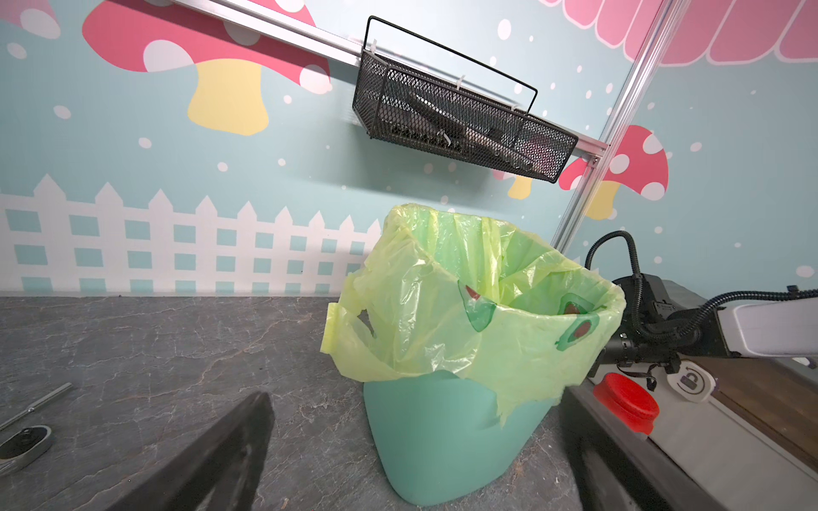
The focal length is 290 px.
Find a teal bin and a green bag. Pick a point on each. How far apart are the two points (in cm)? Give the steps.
Teal bin: pixel (444, 446), depth ≈ 26.0 cm
Green bag: pixel (478, 304), depth ≈ 19.4 cm
Difference across the image ≈ 13.4 cm
Depth difference = 26.0 − 19.4 = 6.6 cm
Straight-line distance = √(difference across the image² + depth difference²) = √(13.4² + 6.6²) = 14.9 cm
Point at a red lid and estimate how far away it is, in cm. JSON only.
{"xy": [617, 391], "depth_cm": 37.6}
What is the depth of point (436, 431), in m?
0.25
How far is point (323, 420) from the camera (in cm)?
36.4
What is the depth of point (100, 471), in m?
0.27
